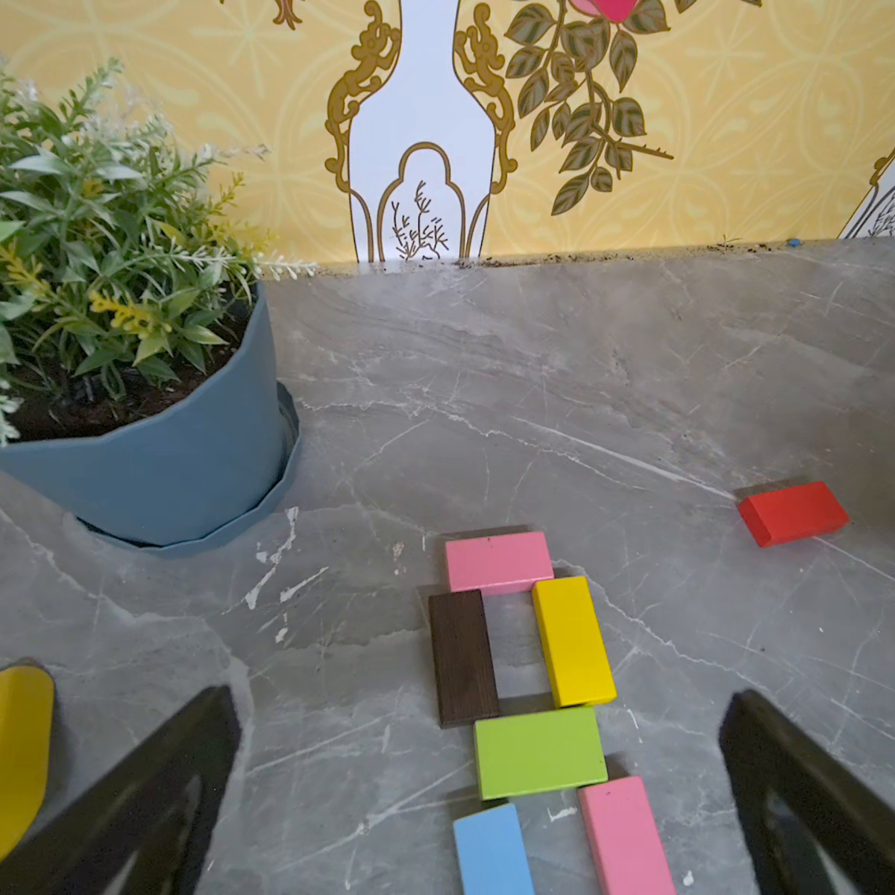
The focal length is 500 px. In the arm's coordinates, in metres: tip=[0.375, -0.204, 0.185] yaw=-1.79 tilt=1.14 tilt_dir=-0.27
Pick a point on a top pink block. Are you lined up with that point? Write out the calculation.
Top pink block: at (503, 564)
Where the gripper would land if lowered straight down: (433, 798)
Gap right in the image ≈ 0.034 m
Gap up in the image ≈ 0.104 m
Image right, in the arm's axes = (cos(yaw), sin(yaw)) = (cos(-1.79), sin(-1.79)) = (-0.217, -0.976)
Image up, in the arm's axes = (-sin(yaw), cos(yaw)) = (0.976, -0.217)
Move = gap right × image right + gap up × image up = 0.034 × (-0.217, -0.976) + 0.104 × (0.976, -0.217) = (0.094, -0.056) m
New position = tip + move = (0.375, -0.204) + (0.094, -0.056) = (0.469, -0.260) m
Distance to move = √(0.094² + (-0.056)²) = 0.109 m
Lined up (within 0.02 m)? 0.109 ≥ 0.02, so no
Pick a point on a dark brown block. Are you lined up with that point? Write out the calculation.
Dark brown block: at (468, 700)
Where the gripper would land if lowered straight down: (433, 798)
Gap right in the image ≈ 0.015 m
Gap up in the image ≈ 0.037 m
Image right, in the arm's axes = (cos(yaw), sin(yaw)) = (cos(-1.79), sin(-1.79)) = (-0.217, -0.976)
Image up, in the arm's axes = (-sin(yaw), cos(yaw)) = (0.976, -0.217)
Move = gap right × image right + gap up × image up = 0.015 × (-0.217, -0.976) + 0.037 × (0.976, -0.217) = (0.033, -0.023) m
New position = tip + move = (0.375, -0.204) + (0.033, -0.023) = (0.408, -0.227) m
Distance to move = √(0.033² + (-0.023)²) = 0.040 m
Lined up (within 0.02 m)? 0.040 ≥ 0.02, so no
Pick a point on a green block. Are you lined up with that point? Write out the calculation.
Green block: at (538, 753)
Where the gripper would land if lowered straight down: (433, 798)
Gap right in the image ≈ 0.048 m
Gap up in the image ≈ 0.016 m
Image right, in the arm's axes = (cos(yaw), sin(yaw)) = (cos(-1.79), sin(-1.79)) = (-0.217, -0.976)
Image up, in the arm's axes = (-sin(yaw), cos(yaw)) = (0.976, -0.217)
Move = gap right × image right + gap up × image up = 0.048 × (-0.217, -0.976) + 0.016 × (0.976, -0.217) = (0.005, -0.050) m
New position = tip + move = (0.375, -0.204) + (0.005, -0.050) = (0.380, -0.254) m
Distance to move = √(0.005² + (-0.050)²) = 0.050 m
Lined up (within 0.02 m)? 0.050 ≥ 0.02, so no
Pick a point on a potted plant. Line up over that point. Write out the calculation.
Potted plant: at (30, 262)
Where the gripper would land if lowered straight down: (433, 798)
Gap right in the image ≈ -0.147 m
Gap up in the image ≈ 0.126 m
Image right, in the arm's axes = (cos(yaw), sin(yaw)) = (cos(-1.79), sin(-1.79)) = (-0.217, -0.976)
Image up, in the arm's axes = (-sin(yaw), cos(yaw)) = (0.976, -0.217)
Move = gap right × image right + gap up × image up = -0.147 × (-0.217, -0.976) + 0.126 × (0.976, -0.217) = (0.155, 0.116) m
New position = tip + move = (0.375, -0.204) + (0.155, 0.116) = (0.530, -0.088) m
Distance to move = √(0.155² + 0.116²) = 0.194 m
Already lined up (within 0.02 m)? 0.194 ≥ 0.02, so no
